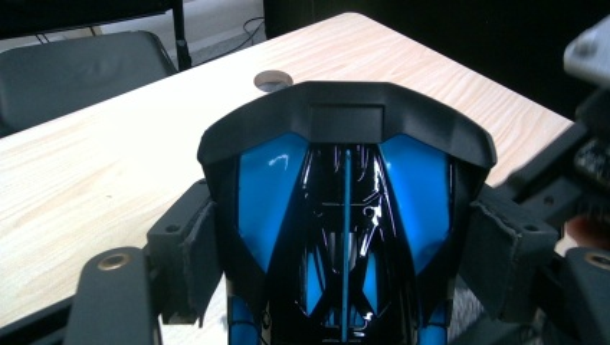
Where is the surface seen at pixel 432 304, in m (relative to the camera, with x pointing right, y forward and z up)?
(0.031, 0.076, -0.032)

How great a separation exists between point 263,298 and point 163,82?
14.53 inches

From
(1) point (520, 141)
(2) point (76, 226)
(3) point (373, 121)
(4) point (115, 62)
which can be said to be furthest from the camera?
(4) point (115, 62)

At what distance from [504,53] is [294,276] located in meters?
0.953

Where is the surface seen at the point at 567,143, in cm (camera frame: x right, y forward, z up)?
(10.9, 12.9, 1.2)

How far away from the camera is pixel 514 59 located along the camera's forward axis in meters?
0.791

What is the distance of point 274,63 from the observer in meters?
0.423

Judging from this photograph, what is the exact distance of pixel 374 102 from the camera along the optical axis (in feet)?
0.231

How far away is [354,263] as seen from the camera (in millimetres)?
74

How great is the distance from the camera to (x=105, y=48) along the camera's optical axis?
830 millimetres

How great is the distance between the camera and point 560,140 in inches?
5.19

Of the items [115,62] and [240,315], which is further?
[115,62]

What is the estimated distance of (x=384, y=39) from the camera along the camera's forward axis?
49.5 centimetres

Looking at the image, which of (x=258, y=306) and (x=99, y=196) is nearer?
(x=258, y=306)

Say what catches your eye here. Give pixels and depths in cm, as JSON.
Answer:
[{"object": "disc", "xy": [274, 81], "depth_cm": 39.8}]

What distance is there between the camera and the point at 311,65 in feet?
1.409

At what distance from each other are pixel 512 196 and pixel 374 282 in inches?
3.76

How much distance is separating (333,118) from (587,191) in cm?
11.6
